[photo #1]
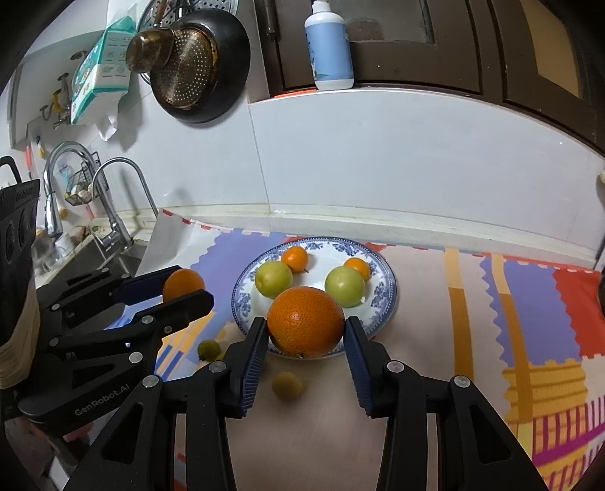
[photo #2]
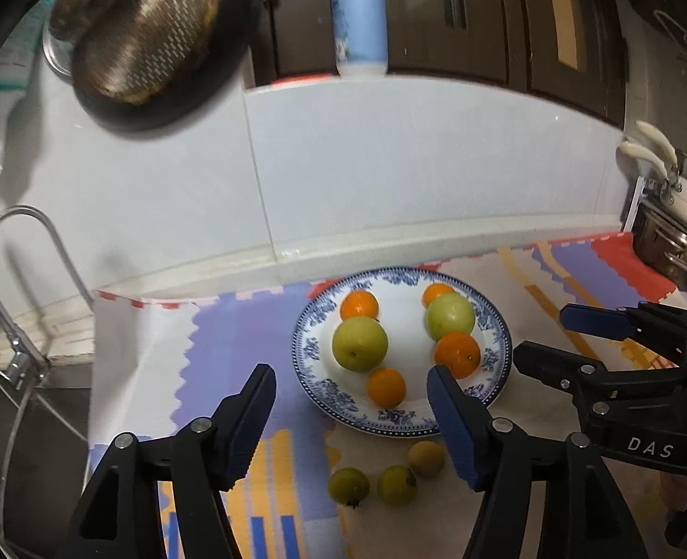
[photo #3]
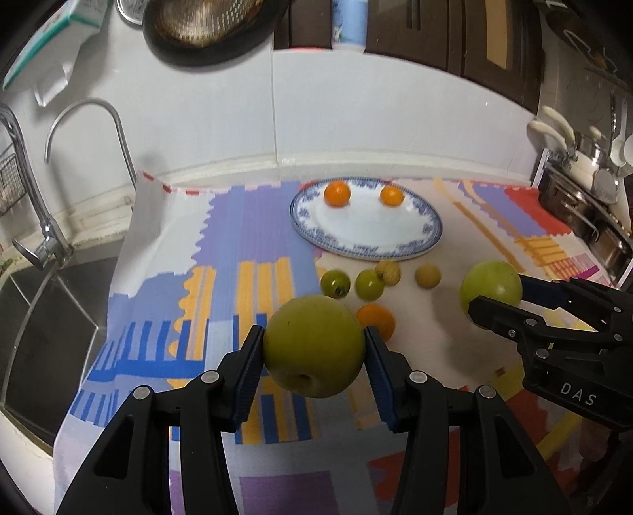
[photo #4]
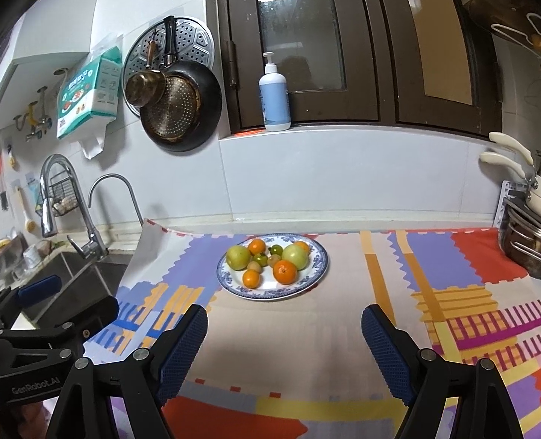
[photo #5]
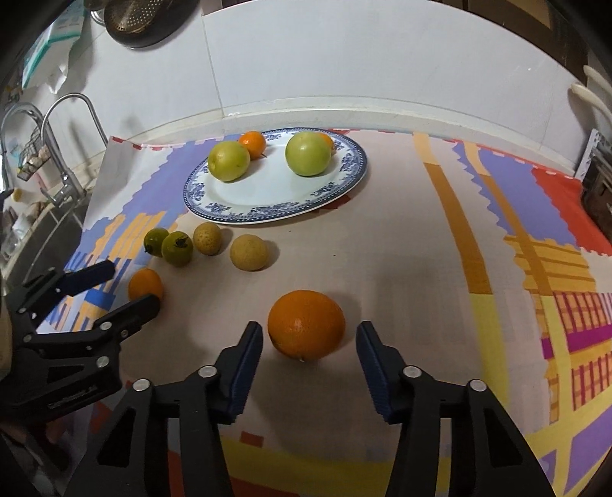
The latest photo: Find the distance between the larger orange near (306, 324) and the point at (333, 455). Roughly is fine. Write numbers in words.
Eight centimetres
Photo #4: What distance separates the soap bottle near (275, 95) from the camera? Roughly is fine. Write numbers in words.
Forty-four centimetres
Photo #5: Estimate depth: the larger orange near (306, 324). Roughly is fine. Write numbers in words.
Eleven centimetres
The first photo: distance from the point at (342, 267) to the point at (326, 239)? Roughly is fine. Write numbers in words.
Twelve centimetres
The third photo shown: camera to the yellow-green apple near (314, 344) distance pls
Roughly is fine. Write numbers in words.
Nine centimetres
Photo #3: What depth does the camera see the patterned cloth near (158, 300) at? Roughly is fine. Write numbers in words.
Twenty-three centimetres
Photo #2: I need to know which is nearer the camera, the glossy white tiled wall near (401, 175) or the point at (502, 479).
The point at (502, 479)
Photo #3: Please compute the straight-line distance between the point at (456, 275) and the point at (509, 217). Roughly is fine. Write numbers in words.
Twenty-eight centimetres
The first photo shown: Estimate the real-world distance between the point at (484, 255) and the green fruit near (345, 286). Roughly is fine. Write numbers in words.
Twenty-five centimetres
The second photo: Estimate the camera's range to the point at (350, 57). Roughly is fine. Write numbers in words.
Twenty-four centimetres
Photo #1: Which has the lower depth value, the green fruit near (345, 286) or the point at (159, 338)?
The point at (159, 338)
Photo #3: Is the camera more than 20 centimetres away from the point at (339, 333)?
No
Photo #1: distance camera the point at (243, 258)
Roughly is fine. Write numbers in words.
Thirty-nine centimetres
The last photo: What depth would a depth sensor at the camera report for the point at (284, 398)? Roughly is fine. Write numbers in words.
Twelve centimetres
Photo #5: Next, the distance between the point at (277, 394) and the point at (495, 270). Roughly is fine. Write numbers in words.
Nineteen centimetres
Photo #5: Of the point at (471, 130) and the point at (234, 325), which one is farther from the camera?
The point at (471, 130)
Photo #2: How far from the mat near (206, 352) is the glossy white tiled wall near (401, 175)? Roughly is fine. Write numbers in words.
Thirty centimetres
